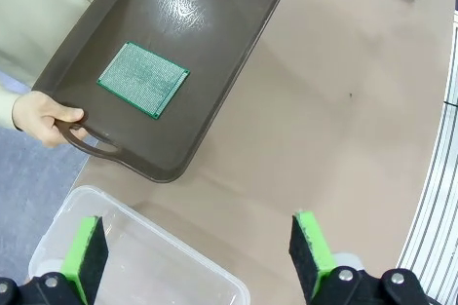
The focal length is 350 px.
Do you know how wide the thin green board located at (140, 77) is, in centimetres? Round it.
Best guess: 8 centimetres.
